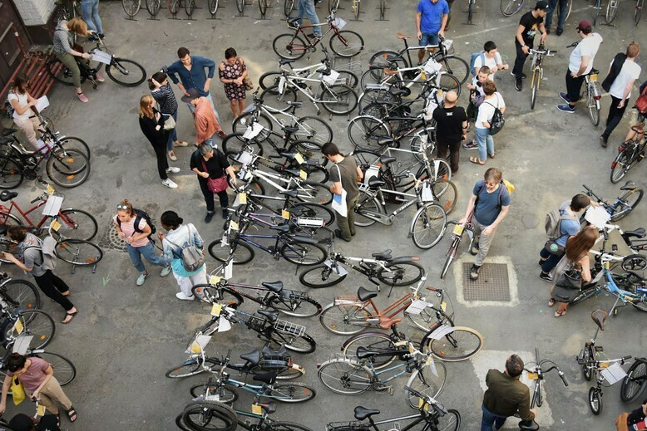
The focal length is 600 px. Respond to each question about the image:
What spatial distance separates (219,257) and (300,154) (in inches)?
81.3

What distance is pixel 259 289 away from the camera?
27.3ft

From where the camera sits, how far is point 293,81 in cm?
1108

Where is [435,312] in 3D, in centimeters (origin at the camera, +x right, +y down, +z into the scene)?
(154, 134, 825)

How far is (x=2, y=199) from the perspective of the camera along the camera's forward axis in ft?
30.8

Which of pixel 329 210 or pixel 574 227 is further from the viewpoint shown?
pixel 329 210

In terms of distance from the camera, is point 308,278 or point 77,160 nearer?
point 308,278

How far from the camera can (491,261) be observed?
9334 mm

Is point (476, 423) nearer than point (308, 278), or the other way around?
point (476, 423)

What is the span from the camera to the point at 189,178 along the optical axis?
10797mm

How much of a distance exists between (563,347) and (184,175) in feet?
22.5

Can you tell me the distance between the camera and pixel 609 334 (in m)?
8.40

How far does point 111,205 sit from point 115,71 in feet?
11.6

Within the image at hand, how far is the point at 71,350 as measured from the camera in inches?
349

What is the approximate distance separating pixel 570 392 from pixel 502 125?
5027 millimetres

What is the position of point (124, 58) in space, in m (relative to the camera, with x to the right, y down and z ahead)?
(-4.15, -3.28, 12.80)

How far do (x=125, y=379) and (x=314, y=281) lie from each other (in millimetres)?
2960

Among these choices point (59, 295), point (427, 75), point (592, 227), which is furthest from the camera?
point (427, 75)

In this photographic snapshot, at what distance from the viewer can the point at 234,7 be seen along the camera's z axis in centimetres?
1402

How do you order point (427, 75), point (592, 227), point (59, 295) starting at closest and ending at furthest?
1. point (592, 227)
2. point (59, 295)
3. point (427, 75)

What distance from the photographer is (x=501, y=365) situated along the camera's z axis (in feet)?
26.8

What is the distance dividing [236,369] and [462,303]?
3457 mm

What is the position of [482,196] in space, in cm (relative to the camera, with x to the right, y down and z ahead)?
(224, -27, 836)
